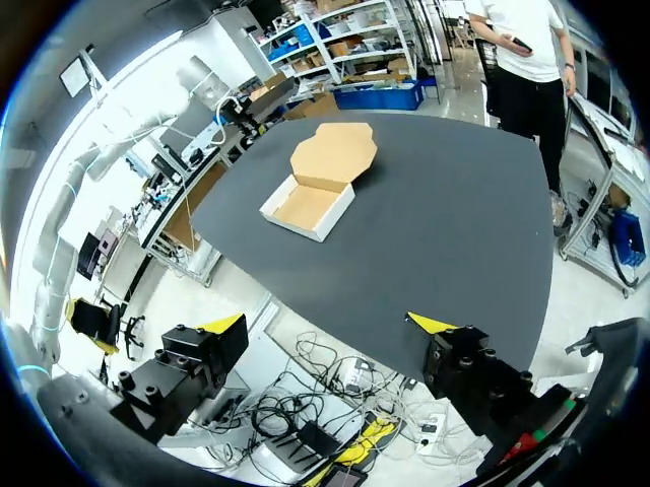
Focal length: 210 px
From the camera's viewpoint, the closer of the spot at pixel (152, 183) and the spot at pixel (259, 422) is the spot at pixel (259, 422).
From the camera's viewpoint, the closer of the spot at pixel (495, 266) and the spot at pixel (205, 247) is the spot at pixel (495, 266).
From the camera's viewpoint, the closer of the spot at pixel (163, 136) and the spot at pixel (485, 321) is the spot at pixel (485, 321).
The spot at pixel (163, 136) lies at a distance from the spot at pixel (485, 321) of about 11.6 feet.
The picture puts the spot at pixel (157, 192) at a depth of 4.3 feet.
